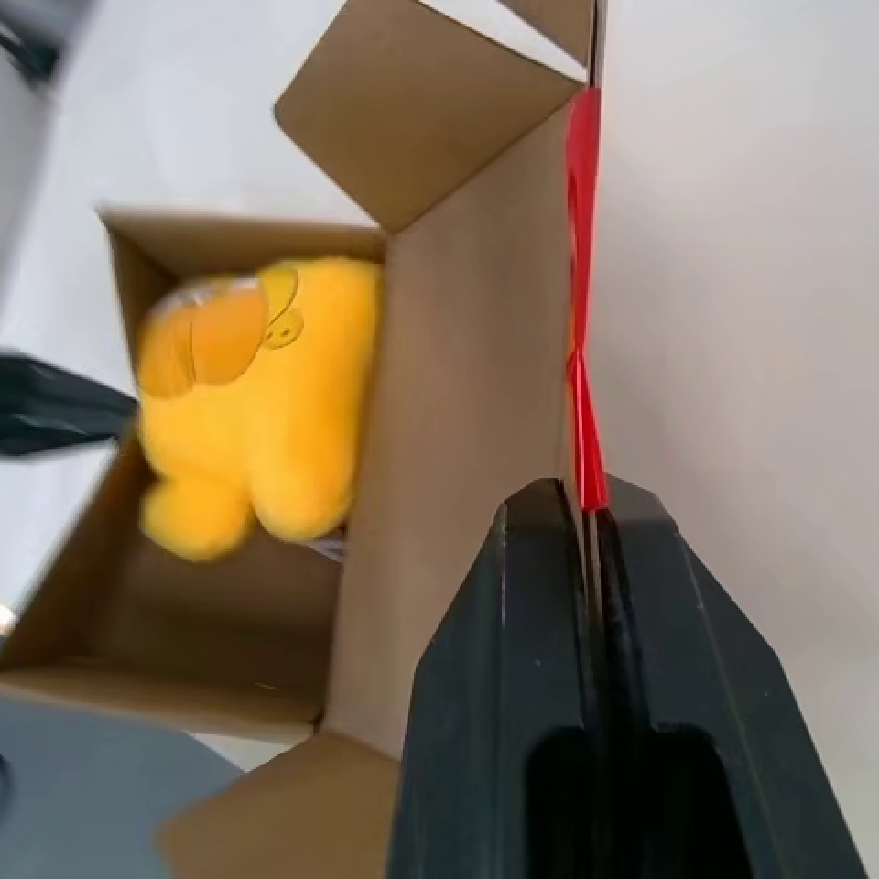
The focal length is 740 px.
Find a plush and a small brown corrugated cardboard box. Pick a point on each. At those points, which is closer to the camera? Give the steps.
Plush: at (257, 361), depth ≈ 20.9 cm
Small brown corrugated cardboard box: at (434, 127), depth ≈ 18.4 cm
Comparison: 18.4 < 20.9
Answer: small brown corrugated cardboard box
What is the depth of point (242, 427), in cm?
20.7
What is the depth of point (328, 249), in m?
0.222
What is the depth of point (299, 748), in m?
0.173
